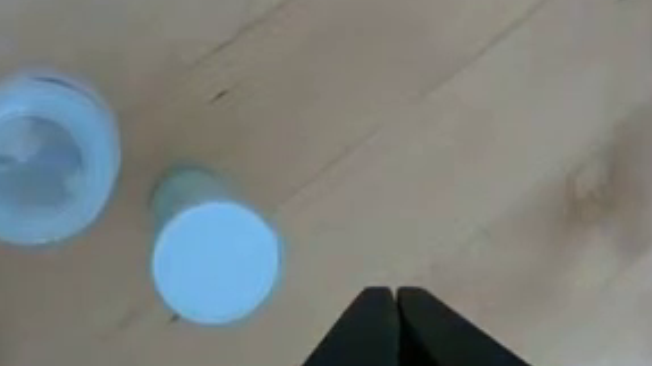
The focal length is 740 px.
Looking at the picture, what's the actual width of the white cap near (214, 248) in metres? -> 0.026
